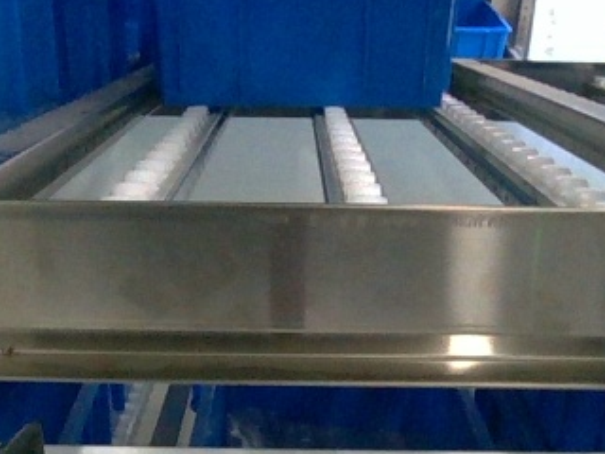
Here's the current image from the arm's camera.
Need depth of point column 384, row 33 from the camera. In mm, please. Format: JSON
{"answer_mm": 841}

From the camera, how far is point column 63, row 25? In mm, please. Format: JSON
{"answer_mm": 788}

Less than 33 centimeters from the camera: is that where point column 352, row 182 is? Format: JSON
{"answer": false}

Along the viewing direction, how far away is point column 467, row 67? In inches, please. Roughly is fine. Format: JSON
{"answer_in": 44}

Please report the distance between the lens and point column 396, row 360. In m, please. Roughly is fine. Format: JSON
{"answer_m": 0.39}

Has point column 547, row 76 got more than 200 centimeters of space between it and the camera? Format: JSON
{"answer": false}

